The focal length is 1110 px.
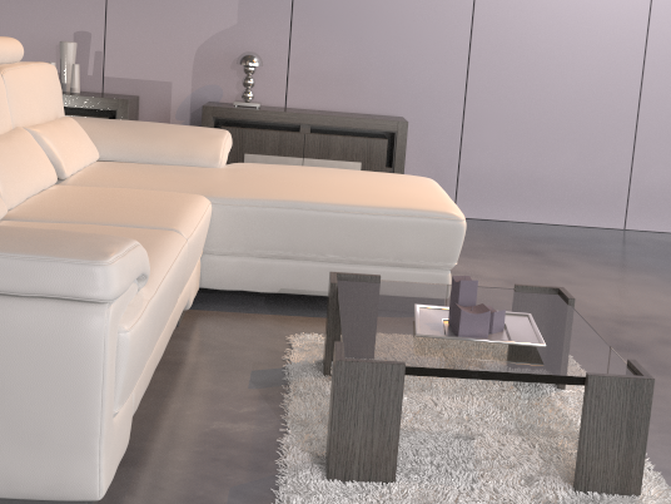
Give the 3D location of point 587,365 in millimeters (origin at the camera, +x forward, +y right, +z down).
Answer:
(2504, 575, 258)

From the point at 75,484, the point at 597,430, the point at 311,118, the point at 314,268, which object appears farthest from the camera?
the point at 311,118

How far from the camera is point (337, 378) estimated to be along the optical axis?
2.38 metres

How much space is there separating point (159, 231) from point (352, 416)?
930 millimetres

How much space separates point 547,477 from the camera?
2508mm

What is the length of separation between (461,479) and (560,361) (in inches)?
13.7

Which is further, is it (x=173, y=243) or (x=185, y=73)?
(x=185, y=73)

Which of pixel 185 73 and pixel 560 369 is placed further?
pixel 185 73

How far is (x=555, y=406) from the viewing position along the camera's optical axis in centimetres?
302

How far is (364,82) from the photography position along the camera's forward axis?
6.16 metres

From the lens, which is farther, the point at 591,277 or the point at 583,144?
the point at 583,144

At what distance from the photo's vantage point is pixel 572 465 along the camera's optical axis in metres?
2.61

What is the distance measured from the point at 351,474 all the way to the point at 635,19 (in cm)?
442

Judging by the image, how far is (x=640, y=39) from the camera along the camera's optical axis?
6.14 meters

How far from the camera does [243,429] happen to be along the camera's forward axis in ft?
8.97

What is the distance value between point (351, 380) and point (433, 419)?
0.54m

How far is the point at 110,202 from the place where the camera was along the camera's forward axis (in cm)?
343

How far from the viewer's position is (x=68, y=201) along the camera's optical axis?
342cm

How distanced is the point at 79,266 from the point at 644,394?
4.03ft

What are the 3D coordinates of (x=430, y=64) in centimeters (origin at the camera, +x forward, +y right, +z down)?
(614, 53, -104)

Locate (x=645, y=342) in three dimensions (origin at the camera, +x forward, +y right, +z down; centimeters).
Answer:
(383, 108, 32)

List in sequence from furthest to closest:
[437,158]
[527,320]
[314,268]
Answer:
[437,158] → [314,268] → [527,320]

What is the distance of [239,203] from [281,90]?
8.00 ft
